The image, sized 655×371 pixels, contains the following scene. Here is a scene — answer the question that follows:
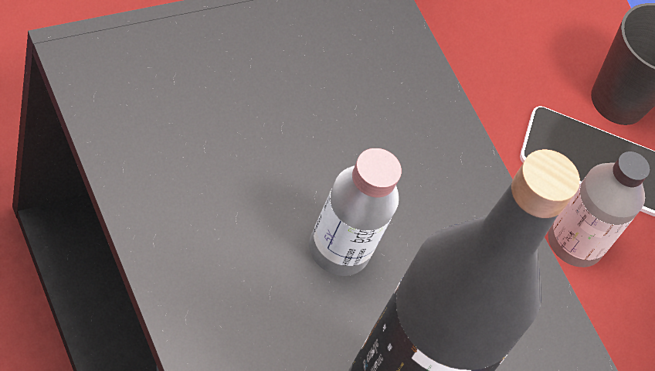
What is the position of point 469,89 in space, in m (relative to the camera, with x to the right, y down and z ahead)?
(0.146, -0.099, 1.448)

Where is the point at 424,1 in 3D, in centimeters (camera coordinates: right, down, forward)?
(10.3, -19.5, 149.7)

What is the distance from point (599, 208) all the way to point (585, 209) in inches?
0.74

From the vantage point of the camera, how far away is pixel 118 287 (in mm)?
1223

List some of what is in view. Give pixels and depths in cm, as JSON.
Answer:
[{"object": "bottle", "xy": [473, 280], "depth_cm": 75.7}]

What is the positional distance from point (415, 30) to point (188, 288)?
1.007ft

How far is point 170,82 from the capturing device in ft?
3.442

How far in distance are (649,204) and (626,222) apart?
12.6cm

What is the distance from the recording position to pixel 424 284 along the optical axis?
0.780 meters

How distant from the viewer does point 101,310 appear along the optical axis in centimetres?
120.8

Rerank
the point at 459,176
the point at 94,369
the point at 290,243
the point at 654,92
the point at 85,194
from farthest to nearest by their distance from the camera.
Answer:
the point at 654,92 → the point at 85,194 → the point at 94,369 → the point at 459,176 → the point at 290,243

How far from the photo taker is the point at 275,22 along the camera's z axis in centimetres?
110.2

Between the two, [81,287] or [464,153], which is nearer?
[464,153]

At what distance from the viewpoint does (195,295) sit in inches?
37.83

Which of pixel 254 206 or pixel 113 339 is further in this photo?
pixel 113 339

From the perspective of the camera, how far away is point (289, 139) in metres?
1.047

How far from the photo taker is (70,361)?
118.8 cm

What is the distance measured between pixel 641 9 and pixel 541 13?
139 millimetres
